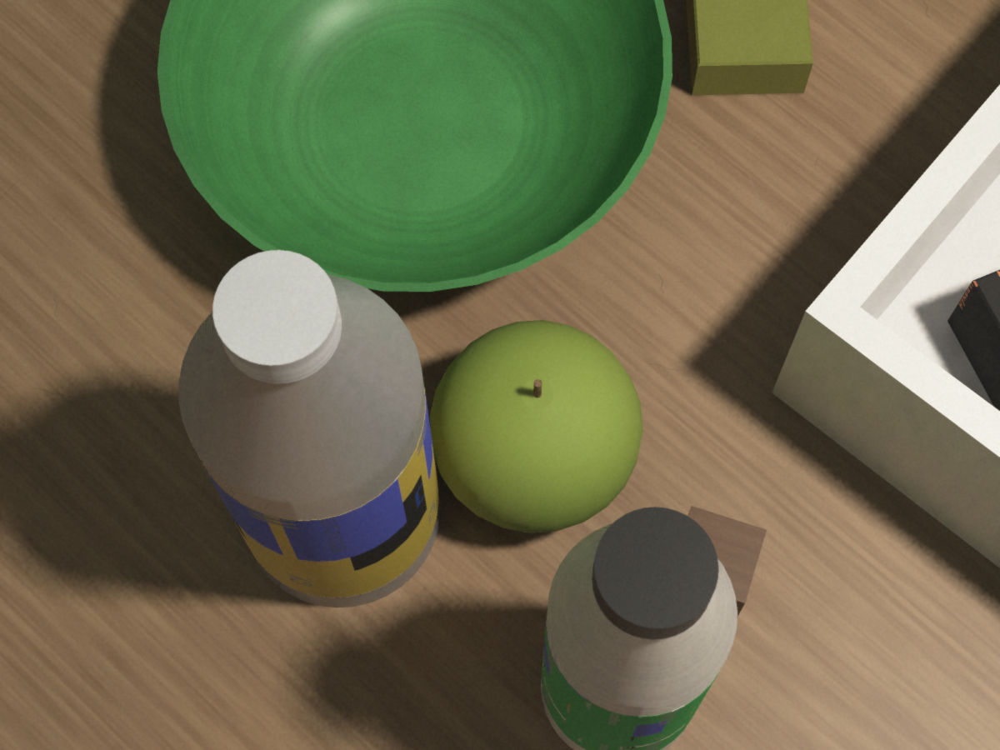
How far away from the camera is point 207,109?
620 mm

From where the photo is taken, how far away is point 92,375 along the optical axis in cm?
61.8

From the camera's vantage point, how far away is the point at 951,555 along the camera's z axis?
59.5cm

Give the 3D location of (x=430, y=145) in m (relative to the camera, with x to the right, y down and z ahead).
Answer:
(-0.025, -0.083, 0.644)

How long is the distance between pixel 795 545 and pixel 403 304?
6.26 inches

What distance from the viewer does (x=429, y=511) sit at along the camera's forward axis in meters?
0.561

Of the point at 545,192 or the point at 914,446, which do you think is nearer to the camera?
the point at 914,446

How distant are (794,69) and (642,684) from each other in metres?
0.269

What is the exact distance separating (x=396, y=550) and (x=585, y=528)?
0.078m

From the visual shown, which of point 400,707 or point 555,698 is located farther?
point 400,707

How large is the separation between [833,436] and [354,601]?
0.171 metres

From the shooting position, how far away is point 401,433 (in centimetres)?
47.4

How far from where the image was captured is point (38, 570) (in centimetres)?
59.5

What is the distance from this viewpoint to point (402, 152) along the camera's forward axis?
2.109 ft

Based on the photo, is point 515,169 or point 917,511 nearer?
point 917,511

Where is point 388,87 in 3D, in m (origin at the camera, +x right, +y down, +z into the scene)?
(-0.041, -0.105, 0.652)

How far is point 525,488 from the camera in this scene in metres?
0.549
